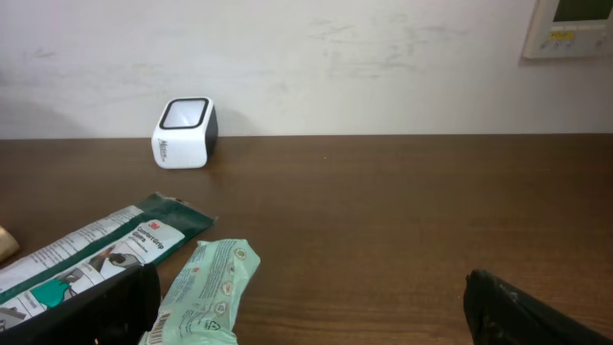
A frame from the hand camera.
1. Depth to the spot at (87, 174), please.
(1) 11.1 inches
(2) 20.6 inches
2
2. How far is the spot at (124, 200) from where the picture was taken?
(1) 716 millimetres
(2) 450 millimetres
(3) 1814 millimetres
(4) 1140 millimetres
2
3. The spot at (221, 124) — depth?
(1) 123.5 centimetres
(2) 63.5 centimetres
2
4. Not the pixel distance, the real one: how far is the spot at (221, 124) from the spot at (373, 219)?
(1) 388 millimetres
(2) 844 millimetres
1
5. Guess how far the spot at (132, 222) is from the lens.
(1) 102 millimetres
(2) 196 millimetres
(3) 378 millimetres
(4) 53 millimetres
3
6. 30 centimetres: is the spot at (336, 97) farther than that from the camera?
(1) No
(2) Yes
2
